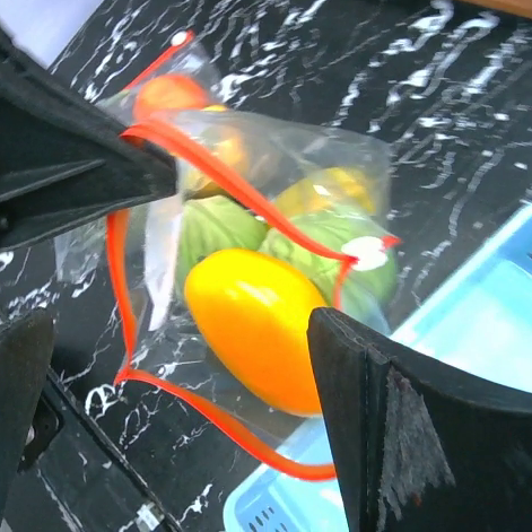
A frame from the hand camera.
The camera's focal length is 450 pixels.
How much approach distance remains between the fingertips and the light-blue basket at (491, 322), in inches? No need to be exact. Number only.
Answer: 4
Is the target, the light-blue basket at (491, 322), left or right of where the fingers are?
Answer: right
